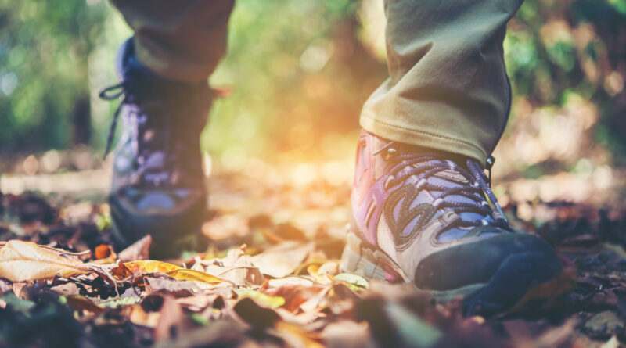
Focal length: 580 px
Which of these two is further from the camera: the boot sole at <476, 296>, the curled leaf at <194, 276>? the curled leaf
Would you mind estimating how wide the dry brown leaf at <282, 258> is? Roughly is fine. 4 centimetres
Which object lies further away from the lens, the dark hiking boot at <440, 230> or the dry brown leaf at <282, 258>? the dry brown leaf
